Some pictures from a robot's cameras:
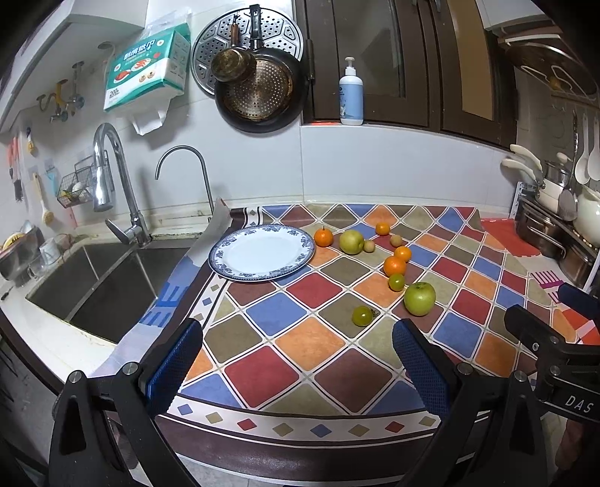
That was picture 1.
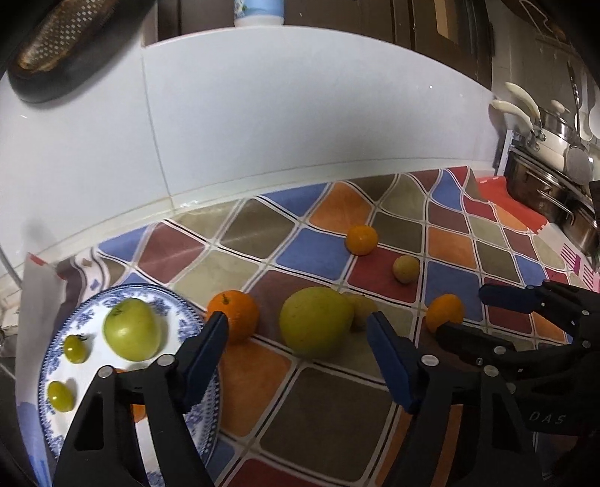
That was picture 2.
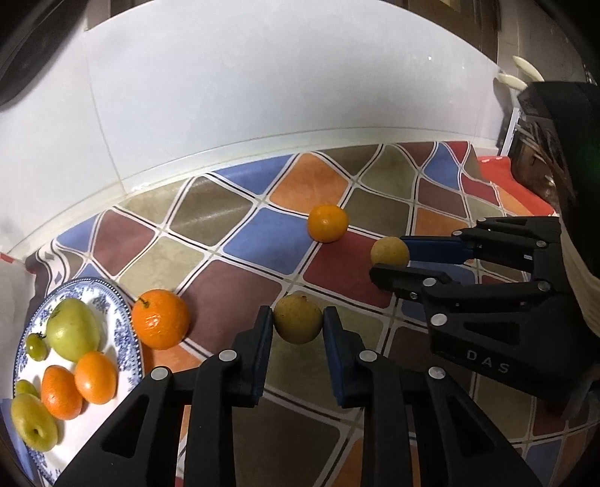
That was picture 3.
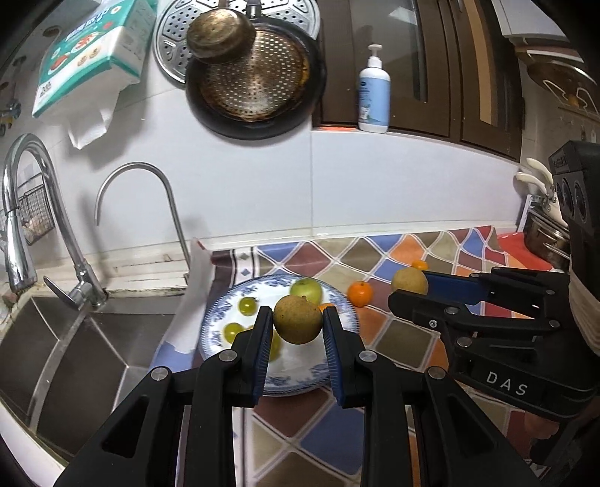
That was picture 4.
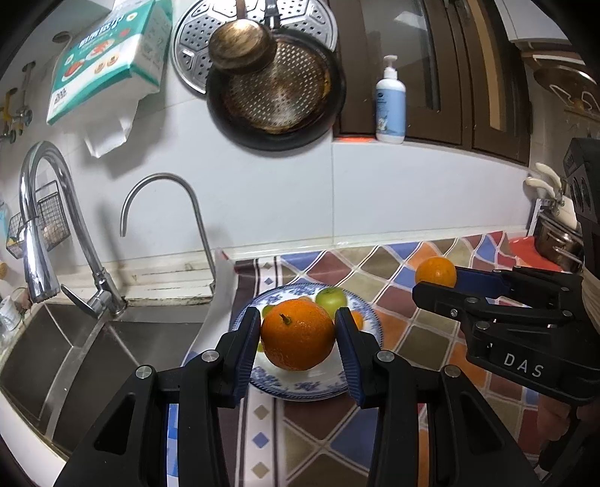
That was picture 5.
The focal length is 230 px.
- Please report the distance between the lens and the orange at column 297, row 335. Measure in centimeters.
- It's about 10 cm away.
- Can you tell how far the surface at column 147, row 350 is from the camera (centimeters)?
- Depth: 32 cm.
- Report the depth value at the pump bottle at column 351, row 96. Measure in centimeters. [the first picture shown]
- Depth: 46 cm.
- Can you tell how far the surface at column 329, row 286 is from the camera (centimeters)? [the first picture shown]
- The depth is 38 cm.
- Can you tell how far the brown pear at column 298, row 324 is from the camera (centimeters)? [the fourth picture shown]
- Its depth is about 11 cm.
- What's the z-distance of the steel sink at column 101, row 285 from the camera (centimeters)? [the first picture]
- About 44 cm.
